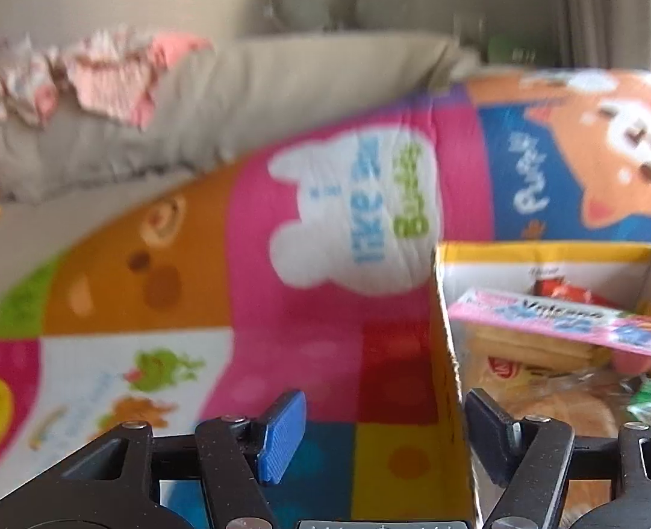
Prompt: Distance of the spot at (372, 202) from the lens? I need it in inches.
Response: About 12.8in.

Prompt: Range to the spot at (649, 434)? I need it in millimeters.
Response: About 74mm.

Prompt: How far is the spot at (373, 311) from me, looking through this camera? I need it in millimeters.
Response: About 322mm.

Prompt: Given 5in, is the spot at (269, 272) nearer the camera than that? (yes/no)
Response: No.

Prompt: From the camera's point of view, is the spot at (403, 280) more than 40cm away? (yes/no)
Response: No.

